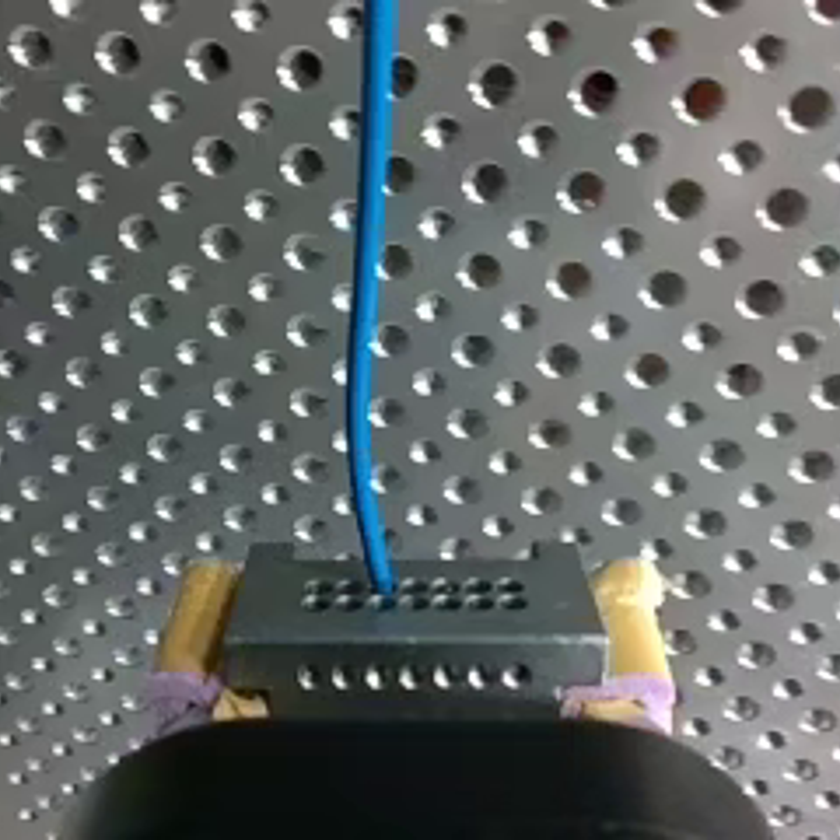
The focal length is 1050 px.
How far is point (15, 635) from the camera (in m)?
0.335
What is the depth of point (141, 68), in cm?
22.3
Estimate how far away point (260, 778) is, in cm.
7.3
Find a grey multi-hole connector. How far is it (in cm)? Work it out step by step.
Location: (467, 645)
Endpoints: (229, 630), (603, 630)
Size in the image = 603 − 229 = 374 px
True size ≈ 4.1 cm
Distance from the camera = focal length × true size / size in the image = 1050 × 4.1 / 374 = 11.5 cm
